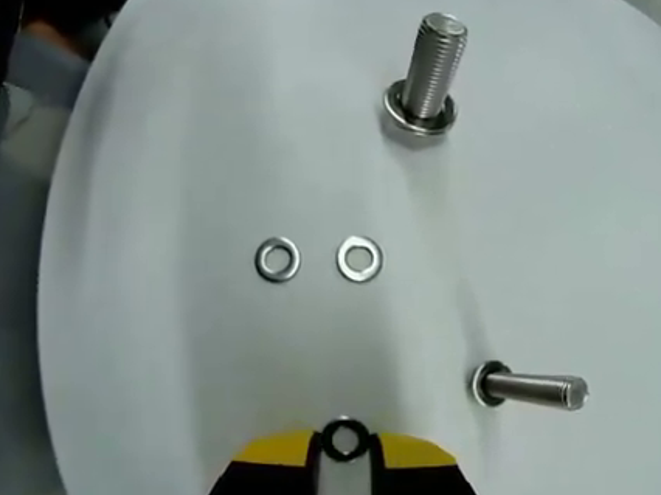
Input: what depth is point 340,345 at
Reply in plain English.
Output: Point 340,345 has a depth from the camera of 4.9 inches.
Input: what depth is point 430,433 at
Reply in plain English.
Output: Point 430,433 has a depth from the camera of 4.4 inches.
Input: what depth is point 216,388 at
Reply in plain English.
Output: Point 216,388 has a depth from the camera of 4.7 inches.
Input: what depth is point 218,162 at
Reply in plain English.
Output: Point 218,162 has a depth from the camera of 6.1 inches.
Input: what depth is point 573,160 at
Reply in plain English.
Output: Point 573,160 has a depth from the camera of 6.2 inches.
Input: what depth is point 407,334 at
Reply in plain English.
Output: Point 407,334 has a depth from the camera of 4.9 inches.
